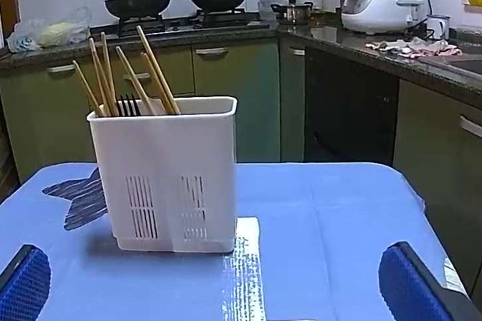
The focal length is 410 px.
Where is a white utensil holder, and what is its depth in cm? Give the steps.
Location: (166, 169)
Endpoints: (100, 174), (235, 174)
Apparent size = 235 - 100 = 135 px
Real size: about 13.7 cm
Distance from the camera = focal length * real size / apparent size = 410 * 13.7 / 135 = 41.6 cm
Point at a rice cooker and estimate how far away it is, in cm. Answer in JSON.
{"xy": [379, 5], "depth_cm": 138.9}
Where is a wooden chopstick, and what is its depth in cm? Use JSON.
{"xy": [166, 94], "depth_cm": 41.3}
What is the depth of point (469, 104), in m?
0.723
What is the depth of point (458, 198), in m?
0.793
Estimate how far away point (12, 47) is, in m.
1.767
